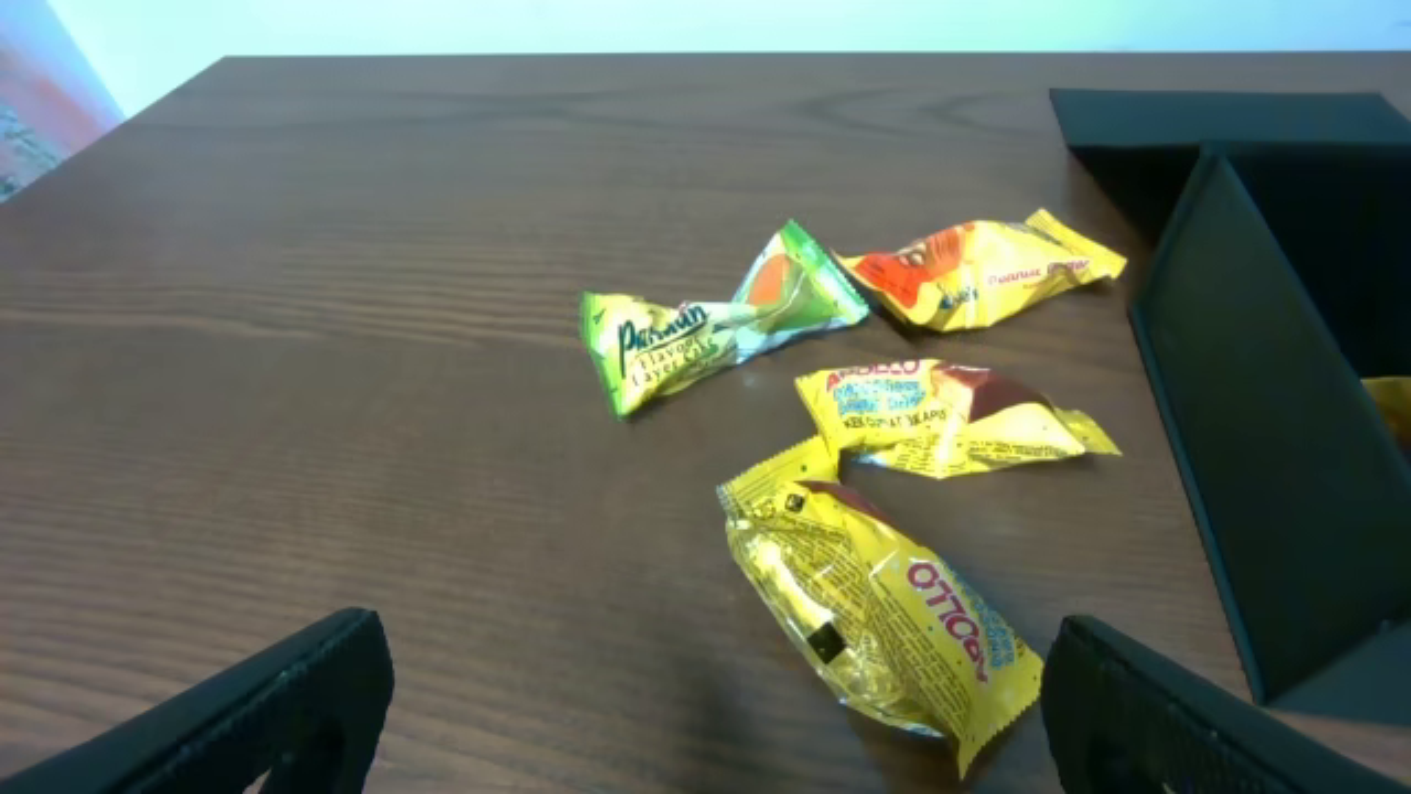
To pick up the yellow Apollo cake packet near x=918, y=653, how wide is it across (millimetres)? Just the number.

49

What's the end-to-end length of the yellow Apollo cake packet near x=918, y=653 (millimetres)? Just the number.

105

How far is the green packet near x=658, y=345 from me, looking through this camera (millimetres)? Just the number.

289

